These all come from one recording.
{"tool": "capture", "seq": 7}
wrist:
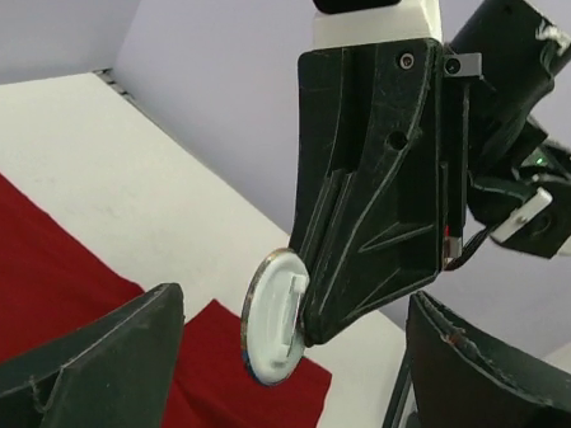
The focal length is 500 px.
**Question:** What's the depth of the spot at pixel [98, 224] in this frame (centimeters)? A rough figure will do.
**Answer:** about 63 centimeters

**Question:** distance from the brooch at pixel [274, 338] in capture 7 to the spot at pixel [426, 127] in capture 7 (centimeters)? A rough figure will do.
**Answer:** about 11 centimeters

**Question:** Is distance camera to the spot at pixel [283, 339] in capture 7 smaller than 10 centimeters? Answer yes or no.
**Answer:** no

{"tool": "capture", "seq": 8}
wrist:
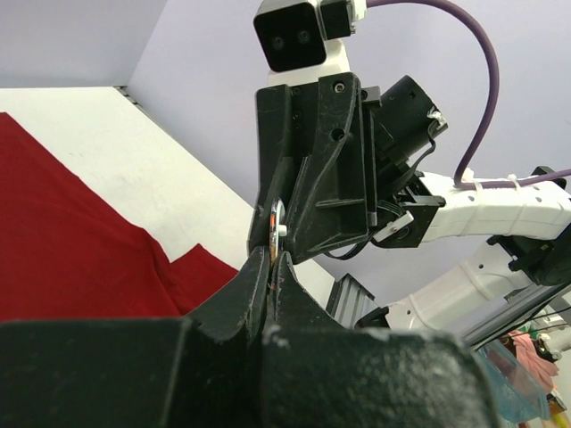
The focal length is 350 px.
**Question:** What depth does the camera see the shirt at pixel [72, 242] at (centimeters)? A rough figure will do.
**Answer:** about 47 centimeters

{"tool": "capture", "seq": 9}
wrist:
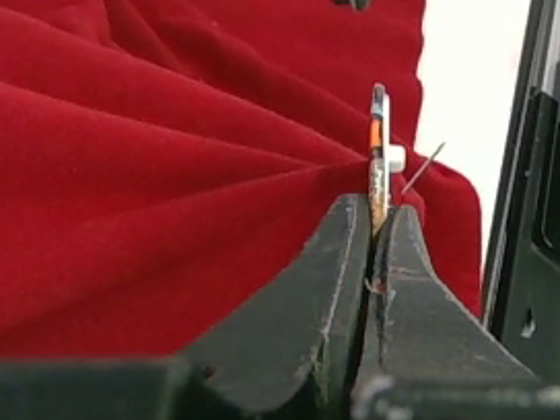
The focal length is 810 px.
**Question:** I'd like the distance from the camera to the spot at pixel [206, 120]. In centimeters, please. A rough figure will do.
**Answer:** about 38 centimeters

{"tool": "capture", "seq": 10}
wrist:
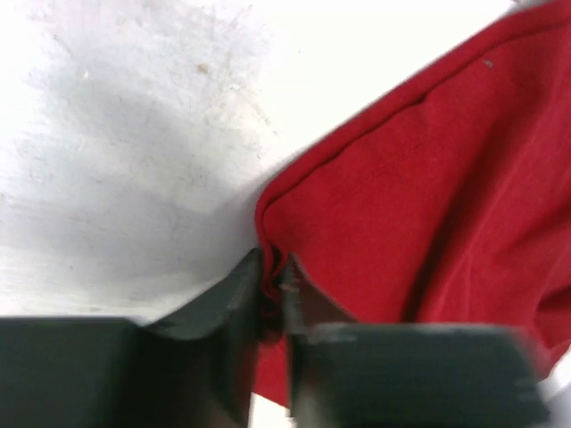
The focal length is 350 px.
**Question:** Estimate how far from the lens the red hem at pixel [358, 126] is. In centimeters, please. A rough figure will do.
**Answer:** about 13 centimeters

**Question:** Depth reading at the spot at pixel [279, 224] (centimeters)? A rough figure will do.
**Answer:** about 14 centimeters

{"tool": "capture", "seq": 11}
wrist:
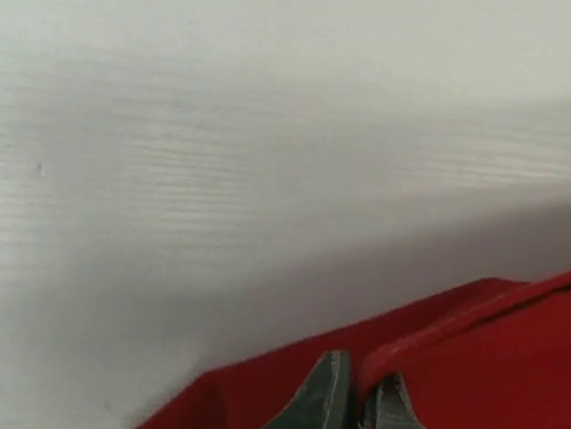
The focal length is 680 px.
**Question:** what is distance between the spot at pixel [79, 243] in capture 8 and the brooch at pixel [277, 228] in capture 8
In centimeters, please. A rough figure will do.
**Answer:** about 42 centimeters

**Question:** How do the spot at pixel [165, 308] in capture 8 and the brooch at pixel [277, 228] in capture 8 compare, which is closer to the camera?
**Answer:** the brooch at pixel [277, 228] in capture 8

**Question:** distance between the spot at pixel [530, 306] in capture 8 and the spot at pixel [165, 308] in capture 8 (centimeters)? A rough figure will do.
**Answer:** about 70 centimeters

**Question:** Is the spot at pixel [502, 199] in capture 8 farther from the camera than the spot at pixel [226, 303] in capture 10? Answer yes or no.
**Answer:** yes

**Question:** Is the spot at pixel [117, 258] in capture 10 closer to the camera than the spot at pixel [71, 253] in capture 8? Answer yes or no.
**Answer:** yes

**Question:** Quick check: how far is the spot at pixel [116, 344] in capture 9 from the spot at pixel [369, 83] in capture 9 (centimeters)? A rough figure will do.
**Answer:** about 21 centimeters

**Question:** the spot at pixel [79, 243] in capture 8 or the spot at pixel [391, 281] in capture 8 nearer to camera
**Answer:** the spot at pixel [79, 243] in capture 8

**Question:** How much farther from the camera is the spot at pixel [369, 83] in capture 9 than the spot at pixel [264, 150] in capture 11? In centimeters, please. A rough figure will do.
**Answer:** 25 centimeters

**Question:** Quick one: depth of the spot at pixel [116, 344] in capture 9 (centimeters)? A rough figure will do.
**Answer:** about 33 centimeters

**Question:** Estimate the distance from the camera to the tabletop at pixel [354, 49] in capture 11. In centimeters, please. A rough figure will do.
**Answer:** about 22 centimeters

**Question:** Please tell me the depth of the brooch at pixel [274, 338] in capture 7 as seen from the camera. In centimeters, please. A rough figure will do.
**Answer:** about 15 centimeters

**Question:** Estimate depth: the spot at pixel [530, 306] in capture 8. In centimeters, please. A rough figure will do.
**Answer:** about 70 centimeters

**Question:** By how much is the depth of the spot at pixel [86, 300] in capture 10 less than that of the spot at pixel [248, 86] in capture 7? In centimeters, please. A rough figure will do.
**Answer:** 73 centimeters

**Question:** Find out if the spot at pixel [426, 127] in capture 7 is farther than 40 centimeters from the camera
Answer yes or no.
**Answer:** no

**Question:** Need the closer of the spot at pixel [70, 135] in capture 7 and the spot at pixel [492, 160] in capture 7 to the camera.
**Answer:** the spot at pixel [492, 160] in capture 7

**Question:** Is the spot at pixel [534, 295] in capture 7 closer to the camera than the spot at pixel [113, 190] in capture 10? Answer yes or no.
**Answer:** no

